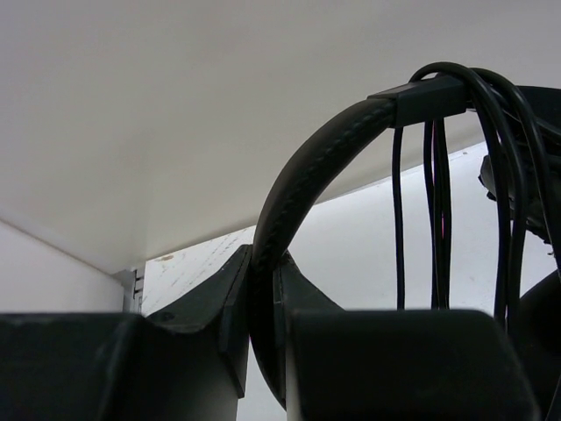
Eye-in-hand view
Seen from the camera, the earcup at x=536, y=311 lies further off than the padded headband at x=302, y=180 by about 5.0 cm.
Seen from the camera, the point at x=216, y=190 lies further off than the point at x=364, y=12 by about 20.9 cm.
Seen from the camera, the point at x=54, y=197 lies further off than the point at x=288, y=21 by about 17.0 cm.
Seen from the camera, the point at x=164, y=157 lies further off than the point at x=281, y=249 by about 40.8 cm.
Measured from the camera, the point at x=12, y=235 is 60.1 cm away.
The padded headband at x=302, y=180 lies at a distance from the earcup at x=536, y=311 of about 13.6 cm.
